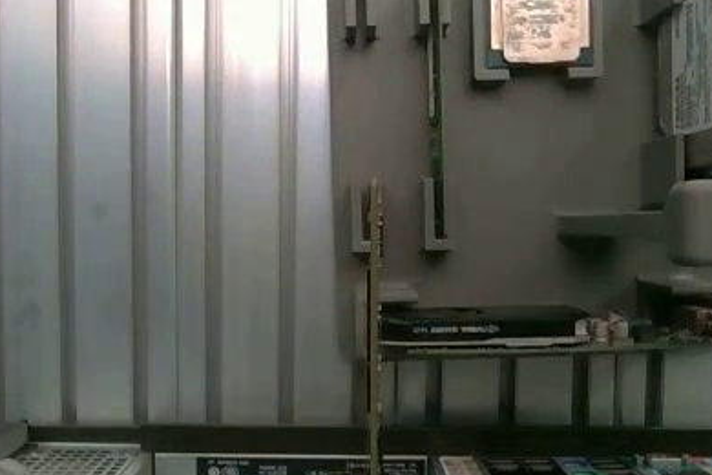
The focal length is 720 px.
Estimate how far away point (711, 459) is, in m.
0.358
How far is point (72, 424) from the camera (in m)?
0.382
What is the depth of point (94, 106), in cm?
37.7
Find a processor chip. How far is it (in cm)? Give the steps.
Position in the image: (543, 4)
Edge pixels: (501, 19), (586, 19)
Size in the image = 586 - 501 = 85 px
Physical size ≈ 4.3 cm
Depth = focal length · physical size / size in the image = 720 · 4.3 / 85 = 36.4 cm
